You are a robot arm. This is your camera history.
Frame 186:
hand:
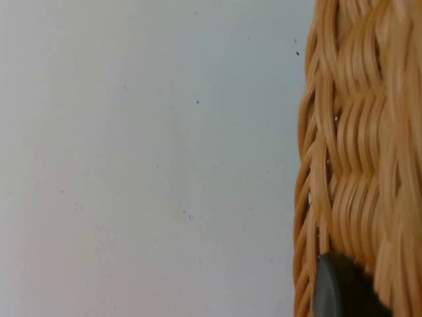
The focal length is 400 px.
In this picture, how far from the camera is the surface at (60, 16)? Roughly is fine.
I'd estimate 26 cm.
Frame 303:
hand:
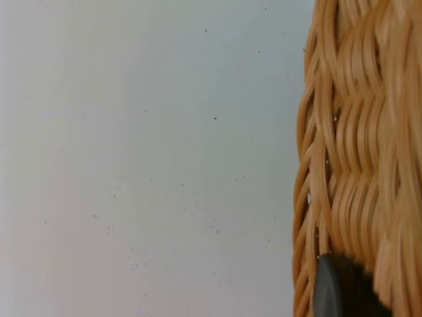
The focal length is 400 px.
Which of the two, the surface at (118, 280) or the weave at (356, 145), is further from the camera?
The surface at (118, 280) is the more distant one.
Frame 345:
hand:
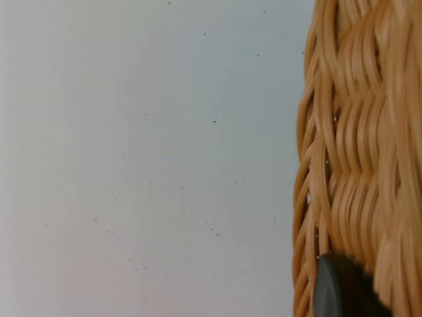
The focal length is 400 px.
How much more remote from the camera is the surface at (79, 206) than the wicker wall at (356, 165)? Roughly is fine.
17 cm behind.
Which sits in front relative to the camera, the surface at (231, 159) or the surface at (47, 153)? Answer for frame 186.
the surface at (47, 153)
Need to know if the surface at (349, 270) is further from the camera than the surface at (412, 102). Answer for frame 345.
Yes.
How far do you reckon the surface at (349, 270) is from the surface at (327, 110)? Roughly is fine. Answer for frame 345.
Just about 4 cm.
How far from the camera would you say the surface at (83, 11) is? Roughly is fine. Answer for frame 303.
The depth is 27 cm.
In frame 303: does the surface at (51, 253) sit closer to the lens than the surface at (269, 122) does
Yes.
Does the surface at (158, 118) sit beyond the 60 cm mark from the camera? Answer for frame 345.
No.
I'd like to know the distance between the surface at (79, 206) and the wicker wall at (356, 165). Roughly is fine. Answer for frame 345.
About 21 cm, straight-line.
